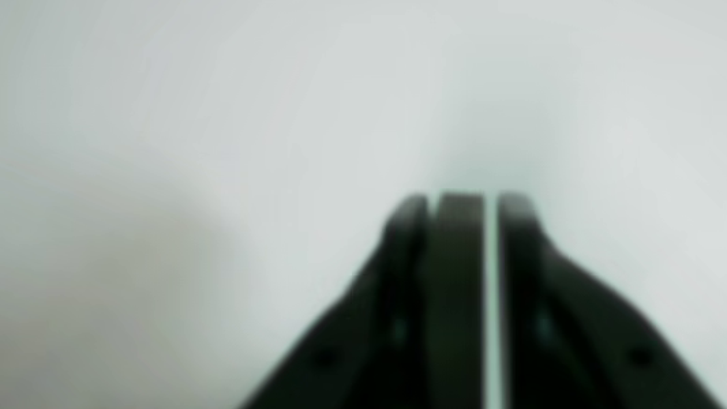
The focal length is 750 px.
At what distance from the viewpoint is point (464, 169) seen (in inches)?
9.81

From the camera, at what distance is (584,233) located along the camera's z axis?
0.793 feet

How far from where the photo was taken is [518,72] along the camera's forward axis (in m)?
0.267

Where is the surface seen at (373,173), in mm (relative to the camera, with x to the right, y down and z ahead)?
(4, -9, 247)

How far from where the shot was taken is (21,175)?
24.2 cm

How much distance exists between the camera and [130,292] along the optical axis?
0.227m

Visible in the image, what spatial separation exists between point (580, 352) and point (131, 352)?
166mm

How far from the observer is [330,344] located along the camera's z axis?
0.284 ft

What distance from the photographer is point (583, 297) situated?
0.290 feet

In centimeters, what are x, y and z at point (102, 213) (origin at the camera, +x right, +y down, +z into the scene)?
(-7.5, 0.4, 23.7)

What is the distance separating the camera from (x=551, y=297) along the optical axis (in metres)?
0.091

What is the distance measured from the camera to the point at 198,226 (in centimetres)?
23.6

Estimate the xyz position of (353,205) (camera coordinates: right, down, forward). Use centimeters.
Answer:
(-0.2, 0.1, 24.1)
